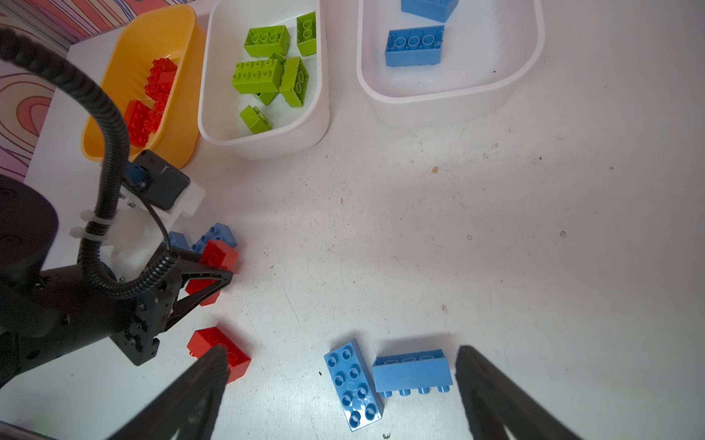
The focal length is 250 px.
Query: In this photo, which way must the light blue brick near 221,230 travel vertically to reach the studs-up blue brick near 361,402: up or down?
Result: down
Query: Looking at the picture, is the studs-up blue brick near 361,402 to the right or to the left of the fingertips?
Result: right
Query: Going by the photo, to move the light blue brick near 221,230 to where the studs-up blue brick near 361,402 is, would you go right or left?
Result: right
